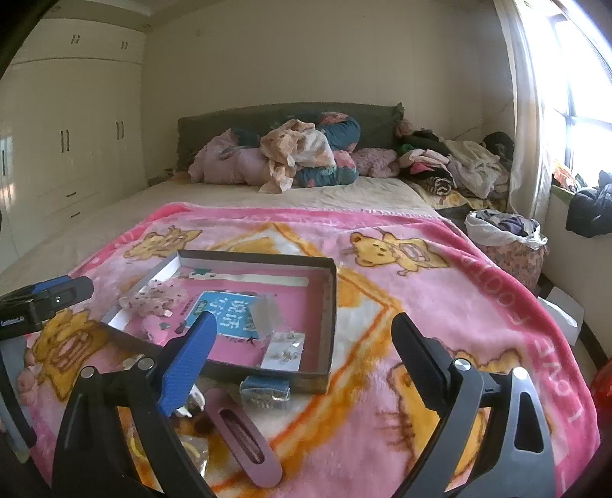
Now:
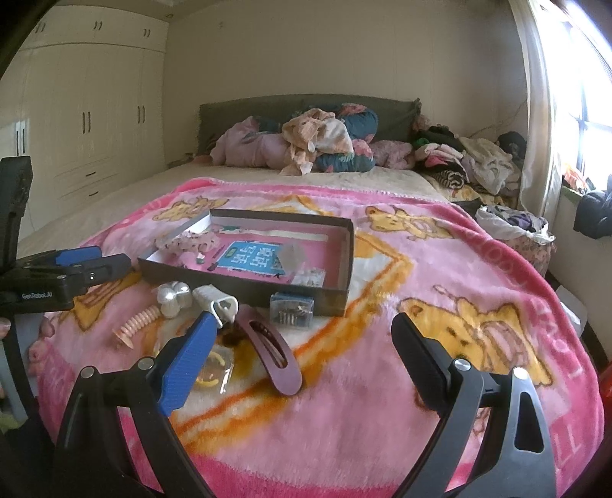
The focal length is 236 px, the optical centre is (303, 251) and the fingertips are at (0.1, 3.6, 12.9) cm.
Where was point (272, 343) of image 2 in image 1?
[246, 434]
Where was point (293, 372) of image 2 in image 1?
[272, 466]
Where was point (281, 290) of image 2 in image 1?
[253, 373]
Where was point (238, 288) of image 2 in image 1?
[206, 368]
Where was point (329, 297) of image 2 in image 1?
[308, 380]
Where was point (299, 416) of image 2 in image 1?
out of view
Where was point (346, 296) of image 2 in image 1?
[328, 370]
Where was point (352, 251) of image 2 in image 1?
[336, 302]
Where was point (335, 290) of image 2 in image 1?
[314, 374]
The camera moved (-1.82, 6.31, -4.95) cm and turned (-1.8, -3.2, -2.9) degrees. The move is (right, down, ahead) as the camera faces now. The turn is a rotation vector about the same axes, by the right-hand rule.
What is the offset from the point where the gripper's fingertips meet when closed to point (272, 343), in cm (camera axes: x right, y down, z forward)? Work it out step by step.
In image 1: (246, 434)
Lens distortion: too large to triangulate
Depth by eye ≈ 20.9 cm
Right of the camera ≈ -3.0 cm
Down from the camera ≈ 8.7 cm
Offset = (right, down, depth) − fingertips = (-3.0, 8.7, 20.9) − (0.1, 3.6, 12.9) = (-3.1, 5.1, 8.0) cm
Between the fingers? no
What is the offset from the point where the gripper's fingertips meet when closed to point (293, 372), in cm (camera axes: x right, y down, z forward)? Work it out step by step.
In image 1: (272, 466)
Lens distortion: too large to triangulate
Depth by eye ≈ 18.5 cm
Right of the camera ≈ -0.9 cm
Down from the camera ≈ 10.5 cm
Offset = (right, down, depth) − fingertips = (-0.9, 10.5, 18.5) − (0.1, 3.6, 12.9) = (-1.0, 6.9, 5.6) cm
Between the fingers? no
